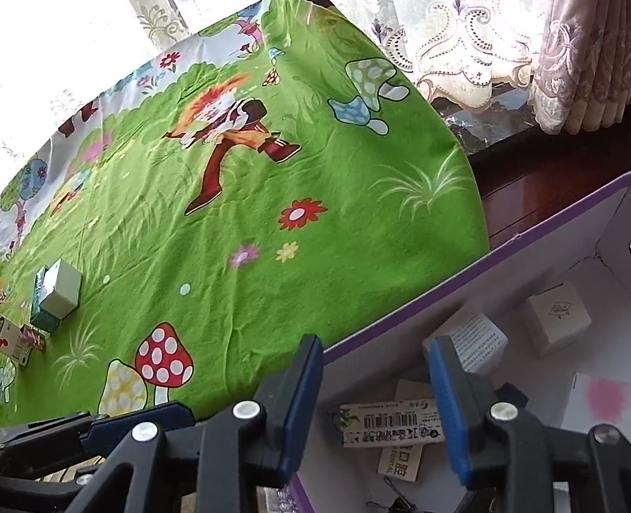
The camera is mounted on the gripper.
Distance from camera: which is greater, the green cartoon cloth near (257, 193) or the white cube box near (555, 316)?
The green cartoon cloth.
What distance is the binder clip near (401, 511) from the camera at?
~207 millimeters.
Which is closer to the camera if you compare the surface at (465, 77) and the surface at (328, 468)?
The surface at (328, 468).
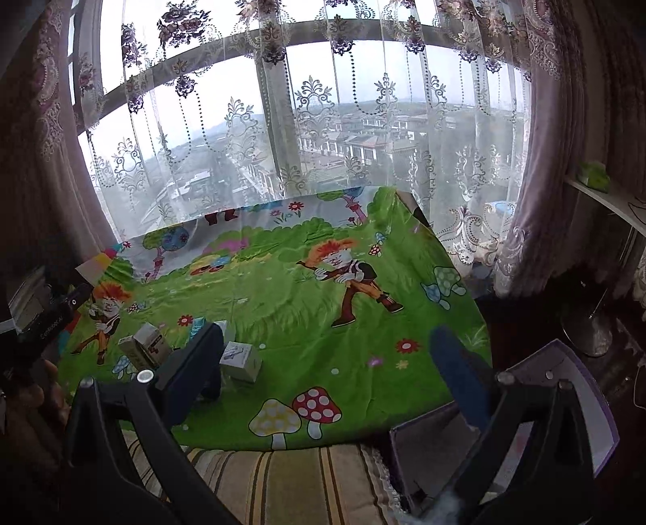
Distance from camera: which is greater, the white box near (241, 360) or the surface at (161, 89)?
The surface at (161, 89).
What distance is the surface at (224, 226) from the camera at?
~690 millimeters.
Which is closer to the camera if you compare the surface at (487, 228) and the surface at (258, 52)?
The surface at (258, 52).
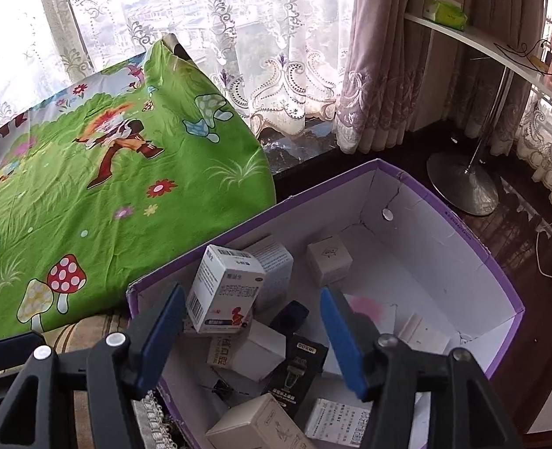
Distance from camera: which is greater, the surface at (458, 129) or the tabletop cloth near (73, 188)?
The surface at (458, 129).
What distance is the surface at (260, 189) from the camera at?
~278 millimeters.
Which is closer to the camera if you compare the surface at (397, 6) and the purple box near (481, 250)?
The purple box near (481, 250).
